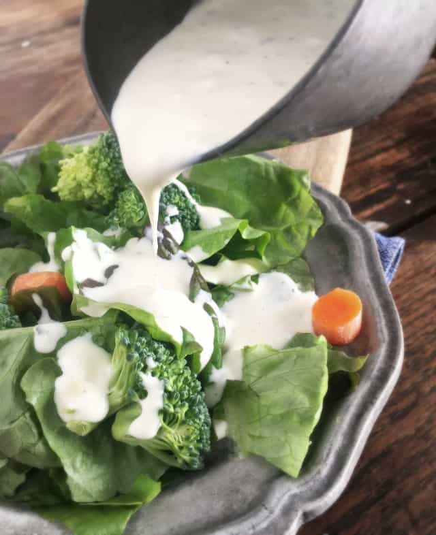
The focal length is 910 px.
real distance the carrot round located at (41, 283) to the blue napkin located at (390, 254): 16.8 cm
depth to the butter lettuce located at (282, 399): 36.7 cm
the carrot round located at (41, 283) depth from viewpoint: 39.2 cm
